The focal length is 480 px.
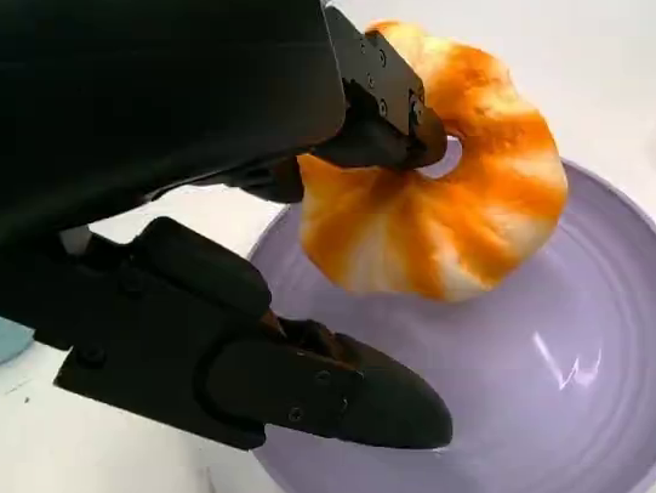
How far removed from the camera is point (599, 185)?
214 millimetres

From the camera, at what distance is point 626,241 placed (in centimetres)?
20.3

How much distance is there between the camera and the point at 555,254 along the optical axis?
22.1cm

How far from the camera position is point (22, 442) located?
251 millimetres

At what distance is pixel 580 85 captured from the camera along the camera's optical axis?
0.29 metres

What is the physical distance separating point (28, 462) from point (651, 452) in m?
0.28

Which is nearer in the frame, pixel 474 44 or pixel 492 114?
pixel 492 114

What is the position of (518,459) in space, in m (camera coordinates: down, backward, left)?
(0.082, -0.178, -0.073)

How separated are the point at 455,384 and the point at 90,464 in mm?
179

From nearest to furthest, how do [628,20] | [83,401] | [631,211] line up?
[631,211], [83,401], [628,20]

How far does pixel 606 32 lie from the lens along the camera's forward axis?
1.031 ft

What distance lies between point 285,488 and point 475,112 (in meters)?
0.15

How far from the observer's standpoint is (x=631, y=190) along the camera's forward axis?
0.24m

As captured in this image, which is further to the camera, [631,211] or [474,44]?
[474,44]

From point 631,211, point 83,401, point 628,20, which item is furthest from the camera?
point 628,20

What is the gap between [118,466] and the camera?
22.9cm

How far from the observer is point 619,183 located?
0.804 feet

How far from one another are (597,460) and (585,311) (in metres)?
0.06

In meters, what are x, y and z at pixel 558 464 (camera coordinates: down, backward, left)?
(0.082, -0.171, -0.086)

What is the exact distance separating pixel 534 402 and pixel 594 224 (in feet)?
0.29

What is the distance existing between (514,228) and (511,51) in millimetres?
238

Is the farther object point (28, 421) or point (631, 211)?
point (28, 421)

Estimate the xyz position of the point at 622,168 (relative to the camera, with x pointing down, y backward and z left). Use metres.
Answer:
(-0.043, -0.250, -0.159)
